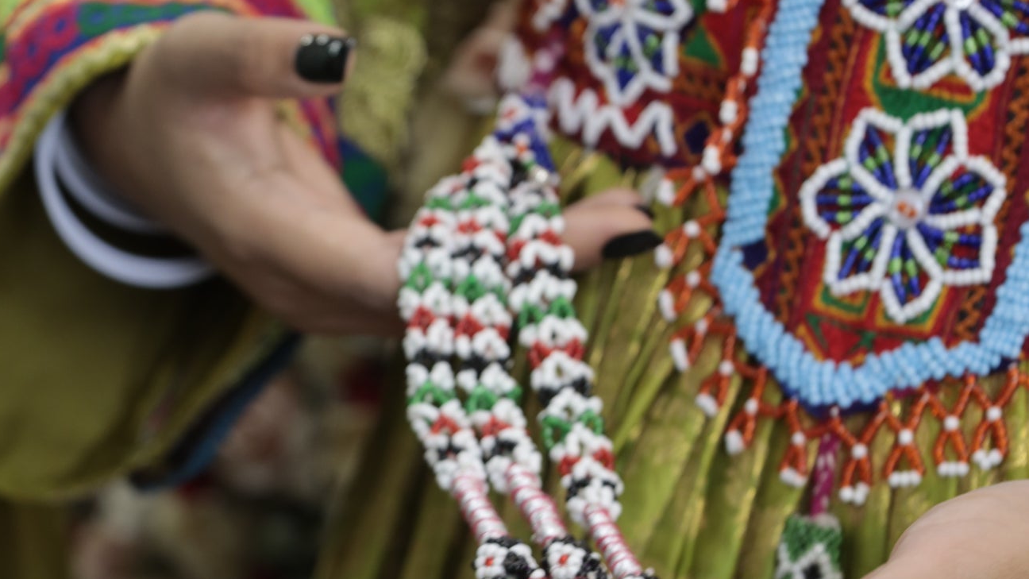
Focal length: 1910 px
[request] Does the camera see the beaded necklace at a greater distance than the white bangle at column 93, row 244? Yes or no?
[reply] no
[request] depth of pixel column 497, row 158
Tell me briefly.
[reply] Looks like 54 cm.
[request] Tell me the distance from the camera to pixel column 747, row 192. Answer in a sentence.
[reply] I'd estimate 51 cm.
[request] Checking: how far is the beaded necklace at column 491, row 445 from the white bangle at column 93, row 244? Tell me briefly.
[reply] 17 cm
